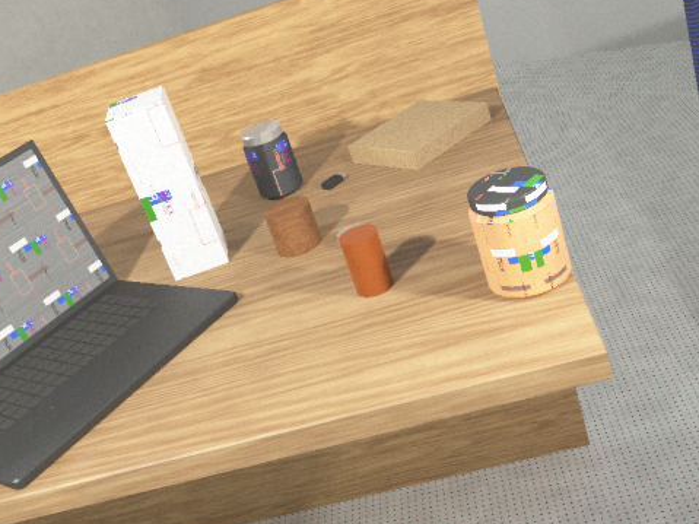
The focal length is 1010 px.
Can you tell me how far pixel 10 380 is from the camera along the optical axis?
111.6cm

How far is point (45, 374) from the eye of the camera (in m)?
1.102

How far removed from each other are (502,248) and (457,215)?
0.234 m

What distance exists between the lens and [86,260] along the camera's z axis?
1.250 metres

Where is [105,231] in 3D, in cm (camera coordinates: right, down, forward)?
(-36.2, -4.6, 148.6)

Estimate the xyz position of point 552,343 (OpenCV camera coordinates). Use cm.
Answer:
(17.5, 7.1, 88.3)

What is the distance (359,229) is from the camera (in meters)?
1.053

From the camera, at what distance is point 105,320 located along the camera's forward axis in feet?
3.872

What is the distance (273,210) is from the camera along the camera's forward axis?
3.959ft

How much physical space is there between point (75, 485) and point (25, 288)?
347 mm

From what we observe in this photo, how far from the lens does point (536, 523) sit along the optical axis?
182.8cm

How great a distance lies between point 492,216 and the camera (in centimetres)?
92.6

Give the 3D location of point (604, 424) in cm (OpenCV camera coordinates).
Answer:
(50.0, 31.8, 201.0)

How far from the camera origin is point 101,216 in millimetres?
1551
